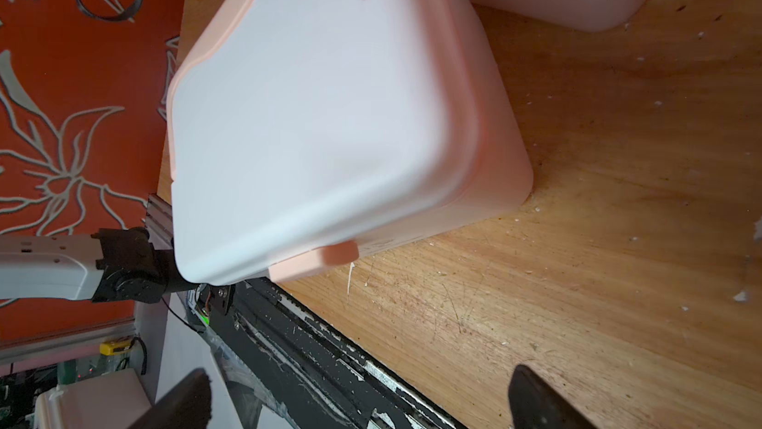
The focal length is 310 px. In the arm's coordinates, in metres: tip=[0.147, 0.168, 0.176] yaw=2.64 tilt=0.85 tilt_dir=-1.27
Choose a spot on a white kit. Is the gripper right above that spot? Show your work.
White kit: pixel (321, 121)
Spot straight below the gripper: (508, 302)
Offset right in the picture ≈ -0.027 m
Offset up in the picture ≈ 0.084 m
Picture right, in the arm's axes = (cos(yaw), sin(yaw)) = (cos(2.64), sin(2.64)) = (-0.877, 0.481)
Picture up, in the arm's axes = (-sin(yaw), cos(yaw)) = (-0.481, -0.877)
Move = offset right · picture right + offset up · picture up = -0.027 · (-0.877, 0.481) + 0.084 · (-0.481, -0.877) = (-0.017, -0.087) m
Target = tip + move = (0.147, 0.168) + (-0.017, -0.087) = (0.130, 0.081) m
Distance to move = √((-0.017)² + (-0.087)²) = 0.089 m
Lined up (within 0.02 m)? 0.089 ≥ 0.02, so no
